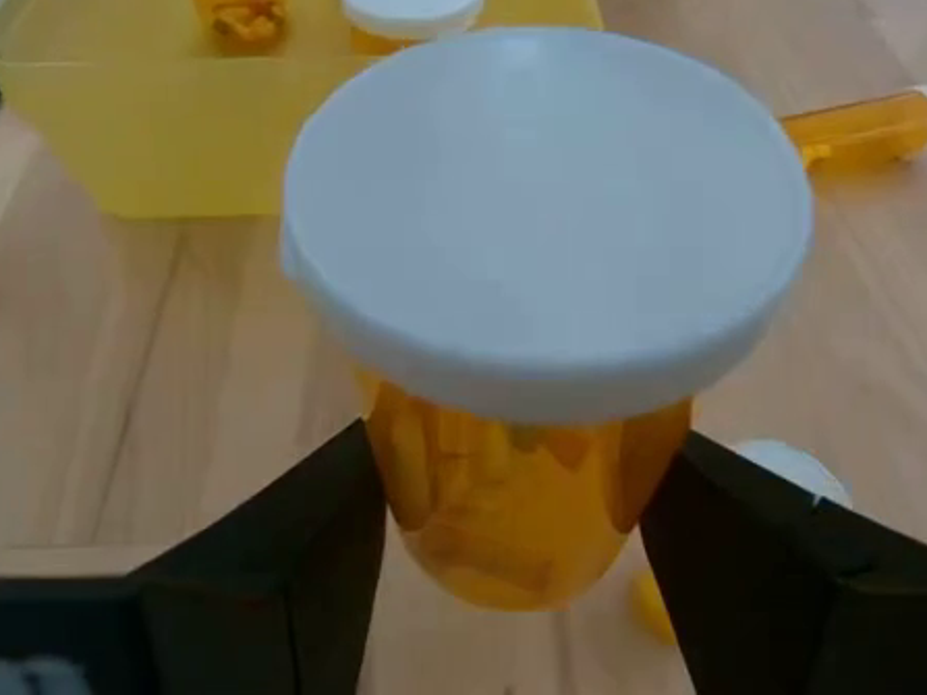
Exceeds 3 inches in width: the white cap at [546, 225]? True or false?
false
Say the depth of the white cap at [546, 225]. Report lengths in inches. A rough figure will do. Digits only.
2
